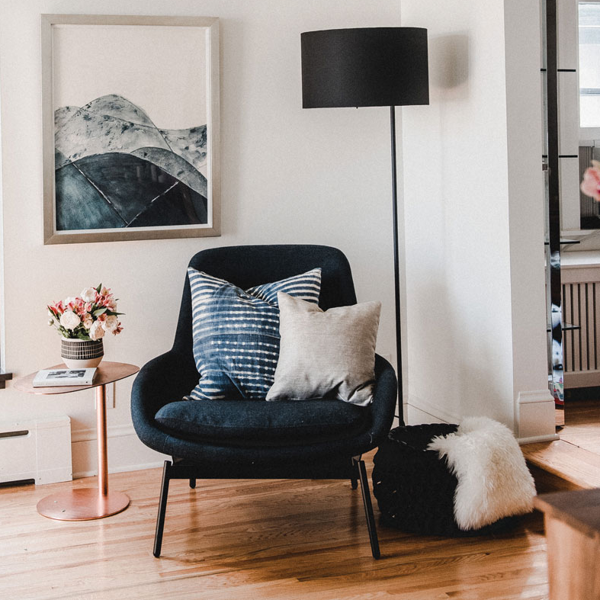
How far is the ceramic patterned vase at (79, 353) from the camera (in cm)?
319.7
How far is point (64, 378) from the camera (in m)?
3.062
